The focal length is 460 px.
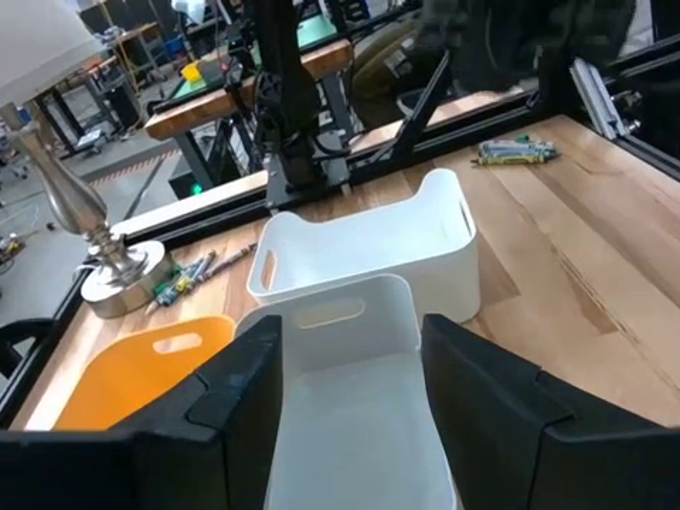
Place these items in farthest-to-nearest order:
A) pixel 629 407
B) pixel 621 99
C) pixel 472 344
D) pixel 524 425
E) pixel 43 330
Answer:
pixel 621 99 > pixel 43 330 > pixel 629 407 > pixel 472 344 > pixel 524 425

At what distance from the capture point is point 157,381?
41.2cm

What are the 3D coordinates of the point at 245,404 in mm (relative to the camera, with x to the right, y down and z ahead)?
(-14, 22, 66)

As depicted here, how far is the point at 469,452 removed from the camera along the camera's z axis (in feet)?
0.27

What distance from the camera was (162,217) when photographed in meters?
0.77

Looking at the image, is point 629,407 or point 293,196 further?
point 293,196

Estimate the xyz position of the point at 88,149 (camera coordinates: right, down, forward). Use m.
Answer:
(-2.990, -1.254, 5.262)

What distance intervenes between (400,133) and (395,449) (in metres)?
0.44

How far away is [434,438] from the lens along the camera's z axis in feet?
1.04

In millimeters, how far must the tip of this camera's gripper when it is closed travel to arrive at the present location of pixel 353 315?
258

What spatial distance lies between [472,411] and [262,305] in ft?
0.97

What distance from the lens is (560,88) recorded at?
2.008 ft

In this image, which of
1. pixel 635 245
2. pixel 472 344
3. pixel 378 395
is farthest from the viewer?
pixel 635 245

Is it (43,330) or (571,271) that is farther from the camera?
(43,330)

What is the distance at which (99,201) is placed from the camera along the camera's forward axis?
57.3 centimetres

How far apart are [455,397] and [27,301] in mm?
3441

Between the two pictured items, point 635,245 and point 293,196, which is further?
point 293,196

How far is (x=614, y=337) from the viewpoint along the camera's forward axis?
0.34 meters

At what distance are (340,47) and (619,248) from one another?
1.40m

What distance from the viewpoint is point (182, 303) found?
56.2 centimetres

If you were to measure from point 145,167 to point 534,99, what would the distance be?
160.78 inches

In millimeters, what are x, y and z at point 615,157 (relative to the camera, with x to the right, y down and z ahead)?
(300, -106, 515)

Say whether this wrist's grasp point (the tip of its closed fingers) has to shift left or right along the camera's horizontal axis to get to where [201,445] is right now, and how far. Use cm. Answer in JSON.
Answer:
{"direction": "left", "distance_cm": 1.9}

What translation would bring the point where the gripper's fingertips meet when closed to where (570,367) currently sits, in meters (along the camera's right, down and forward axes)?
(0.158, 0.059, 0.220)

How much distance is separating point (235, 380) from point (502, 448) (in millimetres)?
42

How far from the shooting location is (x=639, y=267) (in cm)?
38.2

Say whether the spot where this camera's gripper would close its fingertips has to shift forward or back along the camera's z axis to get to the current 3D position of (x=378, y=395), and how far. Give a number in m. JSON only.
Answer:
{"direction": "forward", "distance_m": 0.249}
